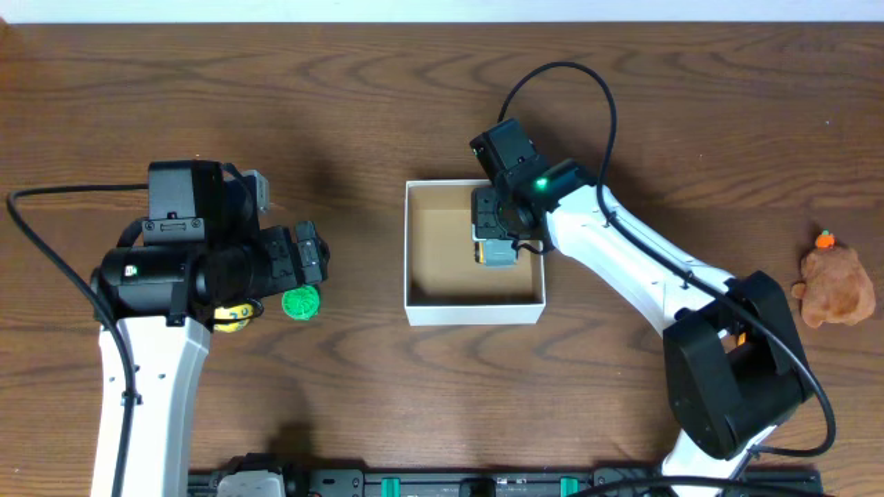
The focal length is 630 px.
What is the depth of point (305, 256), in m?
0.643
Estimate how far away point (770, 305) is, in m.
0.460
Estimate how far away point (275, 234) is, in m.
0.627
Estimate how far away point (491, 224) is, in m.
0.795
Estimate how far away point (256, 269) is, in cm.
60.3
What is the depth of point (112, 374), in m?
0.431
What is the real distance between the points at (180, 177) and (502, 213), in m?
0.373
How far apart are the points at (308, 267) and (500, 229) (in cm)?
26.4
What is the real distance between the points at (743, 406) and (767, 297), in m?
0.085
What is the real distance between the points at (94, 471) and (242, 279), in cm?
21.2
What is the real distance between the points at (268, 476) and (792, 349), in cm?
51.7
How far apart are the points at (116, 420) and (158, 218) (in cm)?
16.9
